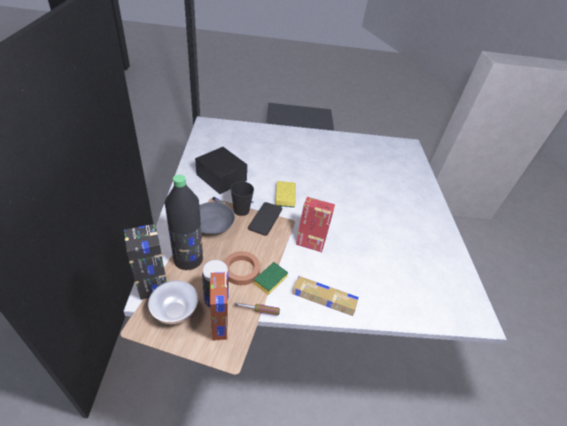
Input: Tell me if the box at (x=145, y=258) is beyond 2 metres from the camera.
A: No B: Yes
Output: A
Input: For this image, determine the depth of the phone at (x=265, y=218).
A: 1.27 metres B: 2.36 metres
Output: A
Input: How far away does the bottle at (x=184, y=224) sit from the point where this was shot?
A: 0.29 metres B: 0.97 metres C: 0.53 metres
Output: B
Input: Estimate how far the screwdriver at (x=261, y=308) lies from the spot at pixel (x=217, y=205) in the physical scene.
A: 0.42 metres B: 0.88 metres
Output: A
